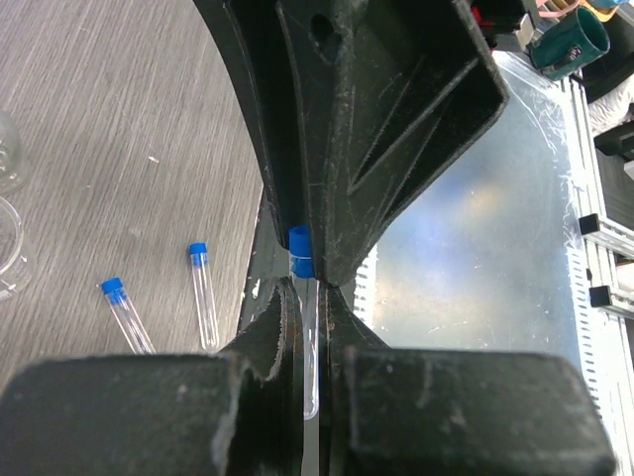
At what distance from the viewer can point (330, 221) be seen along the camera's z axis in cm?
11.5

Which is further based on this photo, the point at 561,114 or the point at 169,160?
the point at 561,114

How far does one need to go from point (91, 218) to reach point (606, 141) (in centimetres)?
182.6

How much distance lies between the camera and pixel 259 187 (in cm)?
36.0

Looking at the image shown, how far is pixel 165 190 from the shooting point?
31.9cm

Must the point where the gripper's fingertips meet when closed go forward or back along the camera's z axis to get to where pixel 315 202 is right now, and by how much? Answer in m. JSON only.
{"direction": "back", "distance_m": 0.036}

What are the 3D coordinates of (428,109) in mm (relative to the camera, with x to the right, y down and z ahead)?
(30, -35, 105)

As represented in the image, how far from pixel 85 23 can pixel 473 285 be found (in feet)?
1.521

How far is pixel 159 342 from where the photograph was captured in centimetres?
28.5

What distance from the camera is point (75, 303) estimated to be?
10.50 inches

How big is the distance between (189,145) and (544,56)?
638 millimetres

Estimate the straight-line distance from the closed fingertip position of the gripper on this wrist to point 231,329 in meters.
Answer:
0.184

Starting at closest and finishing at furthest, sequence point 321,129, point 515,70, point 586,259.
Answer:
point 321,129 → point 586,259 → point 515,70

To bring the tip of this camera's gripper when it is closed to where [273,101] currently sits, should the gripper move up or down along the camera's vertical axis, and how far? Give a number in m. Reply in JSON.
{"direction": "up", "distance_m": 0.059}

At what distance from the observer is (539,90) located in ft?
2.188

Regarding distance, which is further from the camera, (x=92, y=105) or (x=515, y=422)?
(x=92, y=105)

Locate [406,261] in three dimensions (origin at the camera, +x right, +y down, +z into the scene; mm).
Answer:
(95, 23, 418)

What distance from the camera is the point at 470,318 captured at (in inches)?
17.20

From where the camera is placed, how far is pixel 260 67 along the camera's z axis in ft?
0.356

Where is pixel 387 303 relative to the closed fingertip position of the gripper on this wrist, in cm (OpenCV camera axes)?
(7.3, 4.6, 24.1)

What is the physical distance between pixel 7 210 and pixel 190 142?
162 millimetres

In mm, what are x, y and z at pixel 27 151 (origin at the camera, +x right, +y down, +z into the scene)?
(-211, -64, 279)

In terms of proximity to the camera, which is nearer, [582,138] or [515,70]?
[515,70]

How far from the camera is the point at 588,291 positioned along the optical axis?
562mm

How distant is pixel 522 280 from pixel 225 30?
19.66 inches

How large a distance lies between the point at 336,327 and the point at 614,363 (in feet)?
2.060

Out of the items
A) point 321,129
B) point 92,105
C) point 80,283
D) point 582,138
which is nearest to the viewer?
point 321,129
